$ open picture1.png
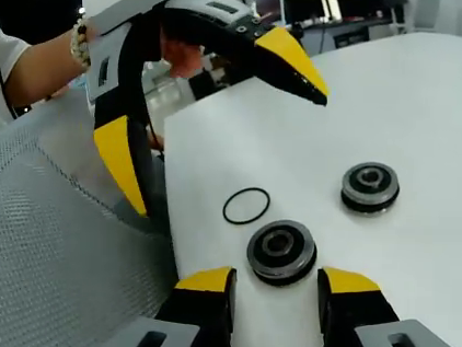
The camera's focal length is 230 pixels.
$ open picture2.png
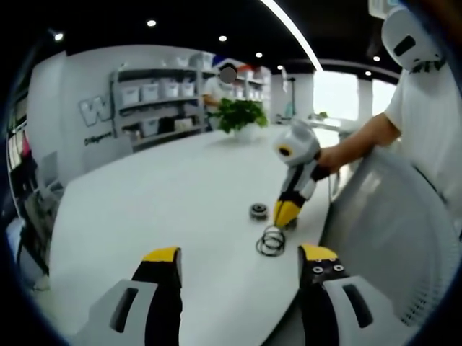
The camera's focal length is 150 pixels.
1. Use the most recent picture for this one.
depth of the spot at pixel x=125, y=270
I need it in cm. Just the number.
18.9
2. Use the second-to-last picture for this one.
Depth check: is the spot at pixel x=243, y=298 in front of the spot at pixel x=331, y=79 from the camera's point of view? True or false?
true
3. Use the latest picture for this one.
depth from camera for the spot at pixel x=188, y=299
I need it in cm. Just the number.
16.4
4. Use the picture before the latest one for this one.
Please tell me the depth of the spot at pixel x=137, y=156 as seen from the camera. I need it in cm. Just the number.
10.9
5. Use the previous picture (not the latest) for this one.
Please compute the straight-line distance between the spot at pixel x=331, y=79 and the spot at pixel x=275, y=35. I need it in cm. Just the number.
34.8
